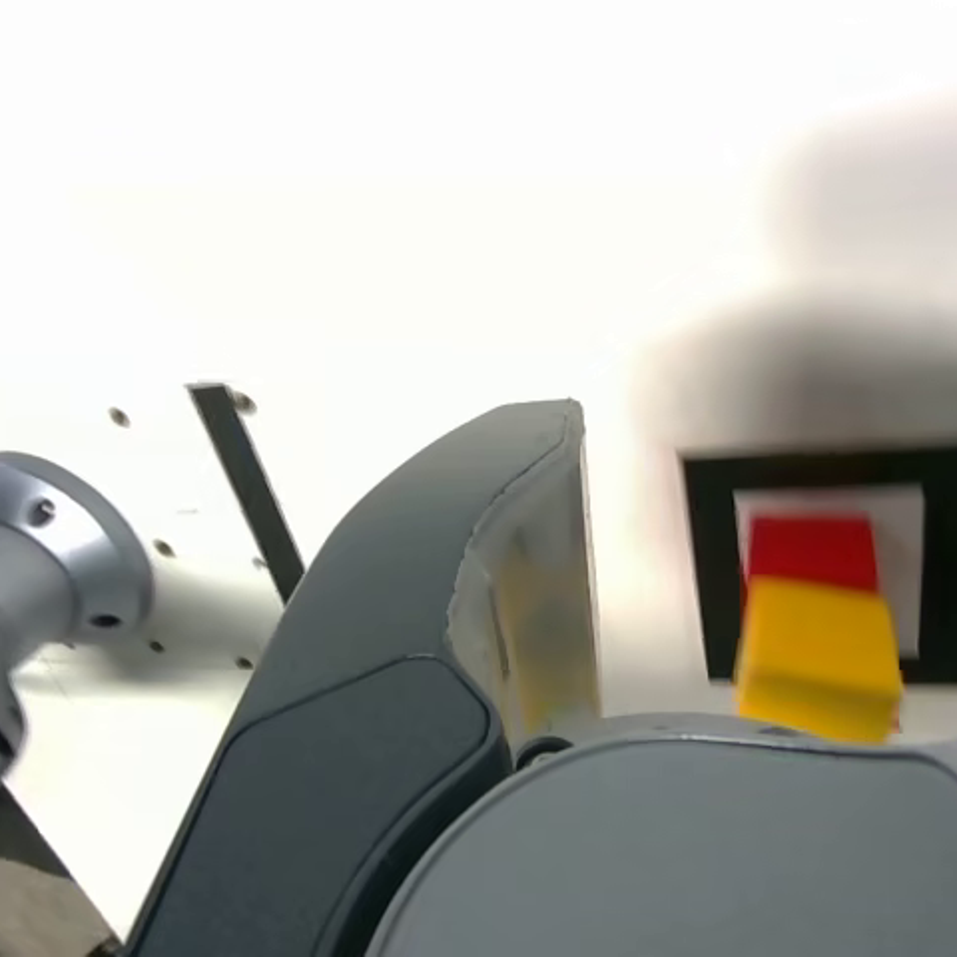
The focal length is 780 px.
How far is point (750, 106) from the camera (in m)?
0.212
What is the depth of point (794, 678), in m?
0.210
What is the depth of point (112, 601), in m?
0.361
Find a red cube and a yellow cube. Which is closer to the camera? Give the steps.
Red cube: at (814, 551), depth ~ 25.3 cm
Yellow cube: at (818, 654), depth ~ 21.5 cm
Comparison: 21.5 < 25.3
Closer to the camera: yellow cube
